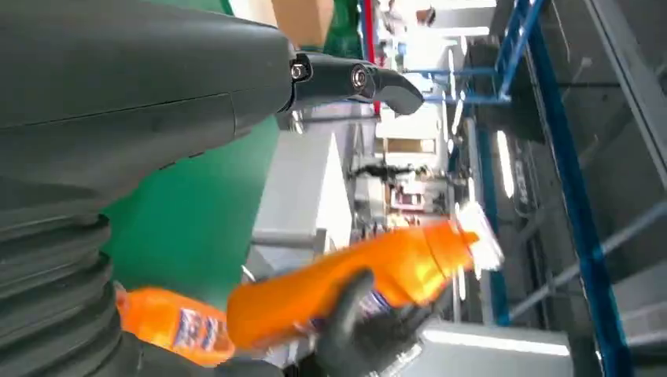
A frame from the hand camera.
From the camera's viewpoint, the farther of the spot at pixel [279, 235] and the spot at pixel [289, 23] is the spot at pixel [279, 235].
